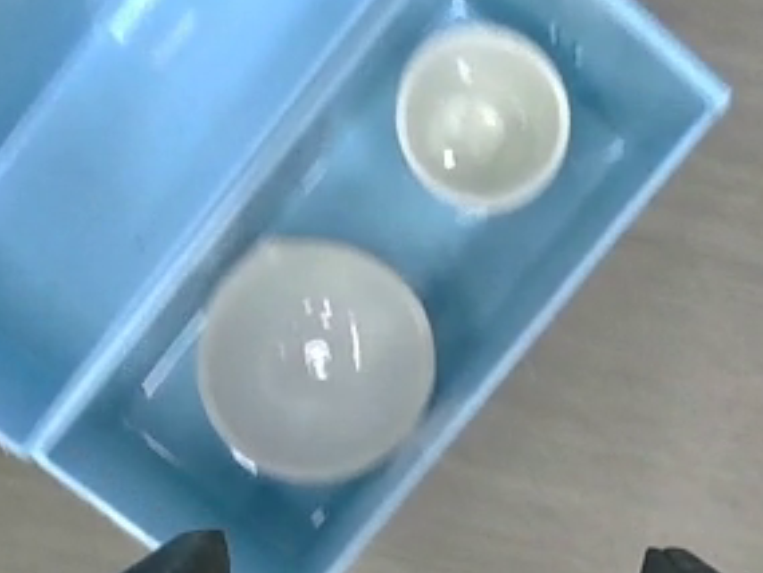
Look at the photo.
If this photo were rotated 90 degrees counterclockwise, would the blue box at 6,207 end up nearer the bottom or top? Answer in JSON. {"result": "bottom"}
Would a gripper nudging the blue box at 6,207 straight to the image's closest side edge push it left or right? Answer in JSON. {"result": "left"}
